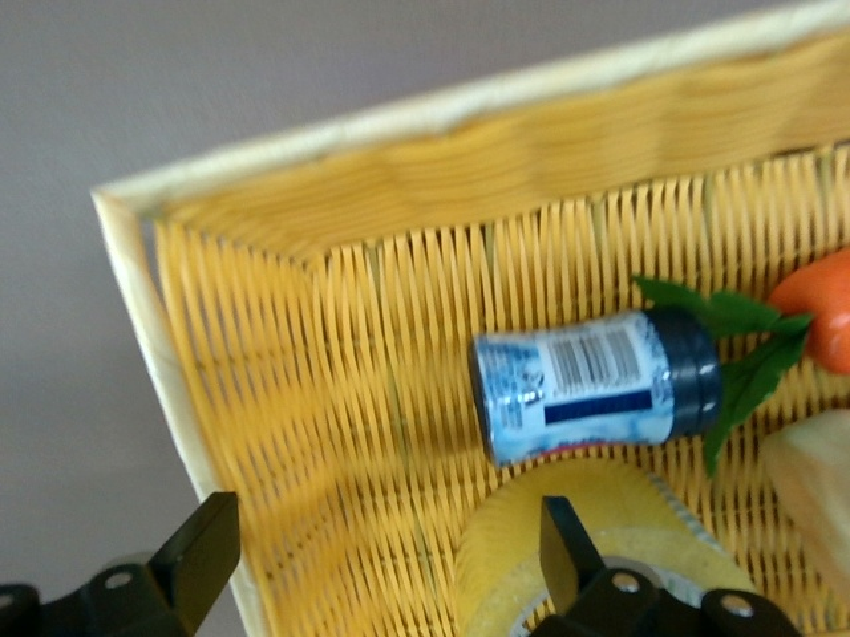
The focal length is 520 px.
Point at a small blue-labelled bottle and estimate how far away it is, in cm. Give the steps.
Location: (598, 385)
Edge pixels: (477, 404), (718, 365)
Size in pixels = sqrt((718 - 477)**2 + (404 - 365)**2) = 244 px
Real size ~ 7.7 cm
Distance from the camera = focal length * real size / size in pixels = 520 * 7.7 / 244 = 16.4 cm
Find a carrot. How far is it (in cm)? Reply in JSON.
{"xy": [817, 312], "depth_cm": 17.3}
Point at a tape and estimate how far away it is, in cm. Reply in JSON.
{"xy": [598, 524], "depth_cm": 17.4}
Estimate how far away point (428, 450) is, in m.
0.216
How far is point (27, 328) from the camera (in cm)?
21.1
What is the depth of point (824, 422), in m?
0.170
